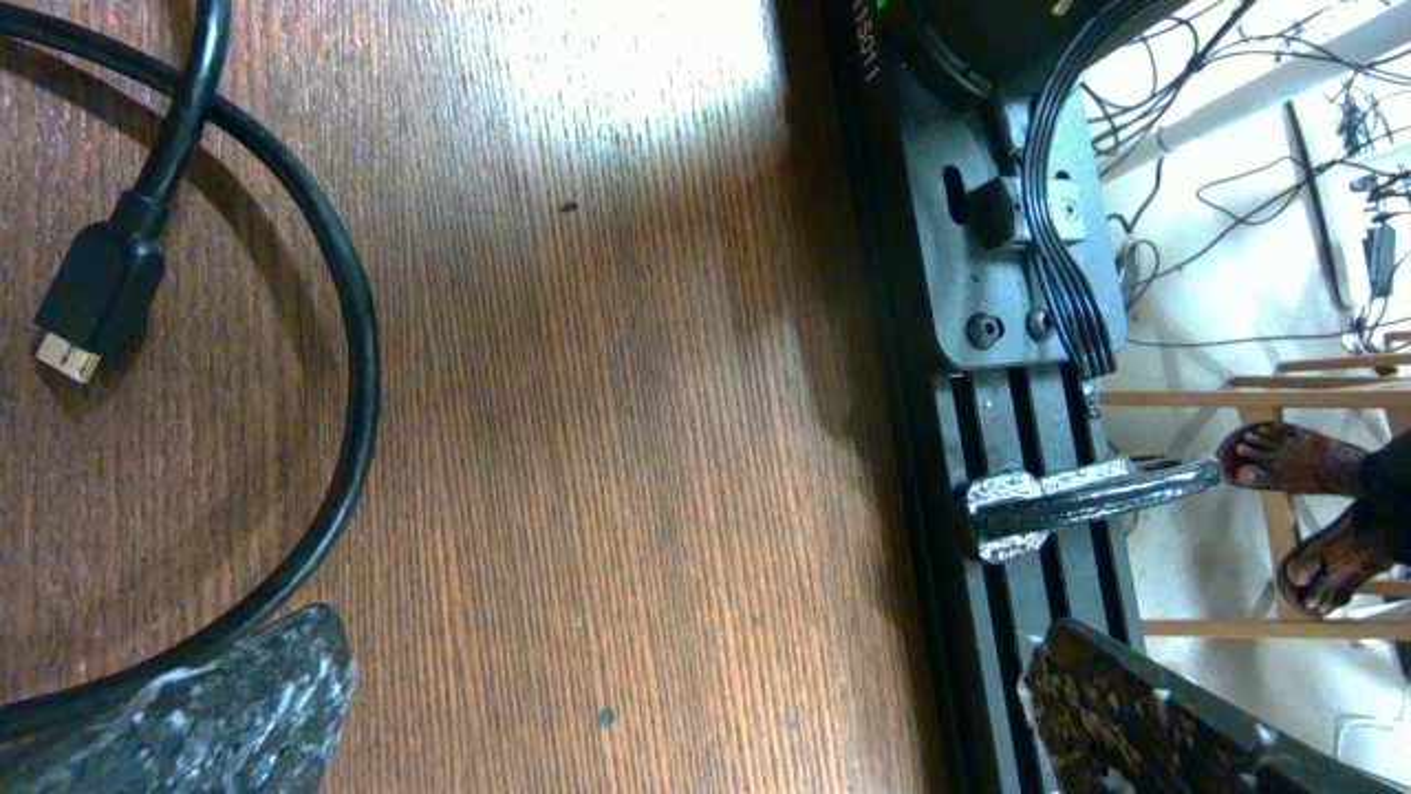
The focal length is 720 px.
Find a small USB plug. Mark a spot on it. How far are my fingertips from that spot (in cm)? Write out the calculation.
Where the fingertips would meet: at (700, 652), depth ≈ 9.5 cm
Small USB plug: at (91, 318), depth ≈ 12.6 cm
Ahead = object depth − fingertip depth = 12.6 − 9.5 = 3.1 cm
Right of the fingertips ≈ -10.9 cm
Down from the fingertips ≈ -4.8 cm
Straight-line distance = √(ahead² + right² + down²) = √(3.1² + (-10.9)² + (-4.8)²) = 12.3 cm
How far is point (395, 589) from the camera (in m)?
0.149
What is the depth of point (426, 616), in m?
0.150
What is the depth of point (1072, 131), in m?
0.202
